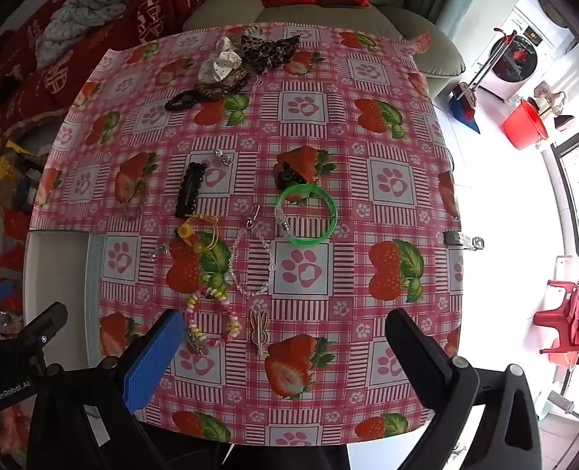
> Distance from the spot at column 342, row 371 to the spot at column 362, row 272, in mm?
Roughly 128 mm
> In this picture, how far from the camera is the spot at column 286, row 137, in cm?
Roughly 32.3 cm
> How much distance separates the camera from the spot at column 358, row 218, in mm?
Roughly 299 mm
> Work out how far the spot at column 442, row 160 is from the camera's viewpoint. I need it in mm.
Roughly 329 mm
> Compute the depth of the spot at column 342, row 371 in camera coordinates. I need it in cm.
Roughly 25.8 cm
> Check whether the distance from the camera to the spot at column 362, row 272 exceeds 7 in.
Yes
